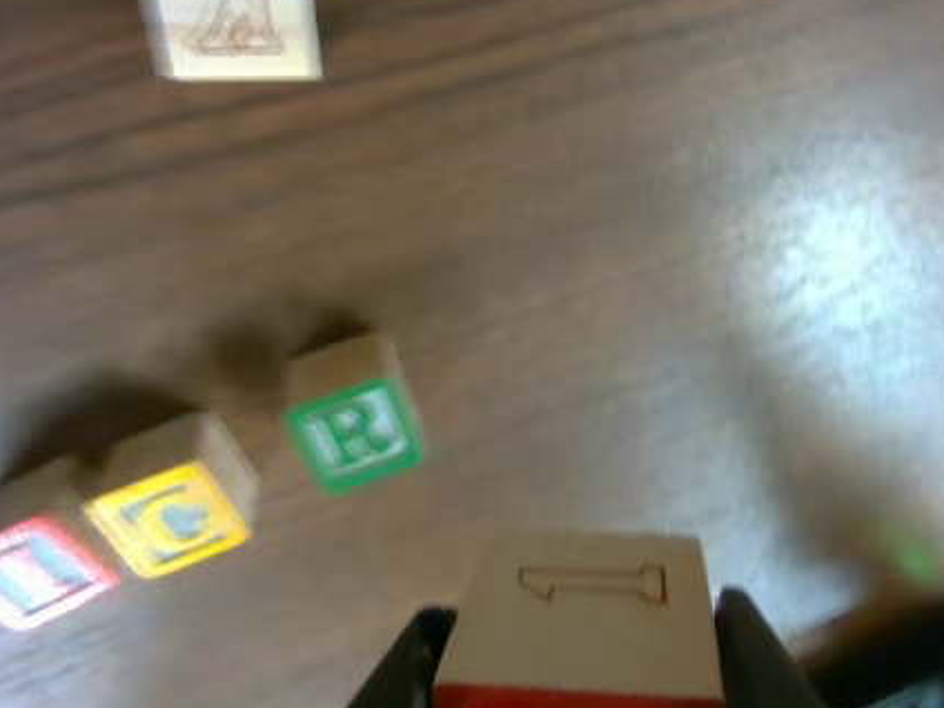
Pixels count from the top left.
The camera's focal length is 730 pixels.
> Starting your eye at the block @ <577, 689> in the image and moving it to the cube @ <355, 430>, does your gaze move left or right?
left
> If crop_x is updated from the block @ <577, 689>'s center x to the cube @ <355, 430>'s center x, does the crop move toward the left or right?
left
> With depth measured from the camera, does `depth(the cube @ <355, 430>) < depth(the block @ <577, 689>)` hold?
no
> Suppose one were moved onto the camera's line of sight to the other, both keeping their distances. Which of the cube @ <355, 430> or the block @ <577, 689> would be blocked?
the cube
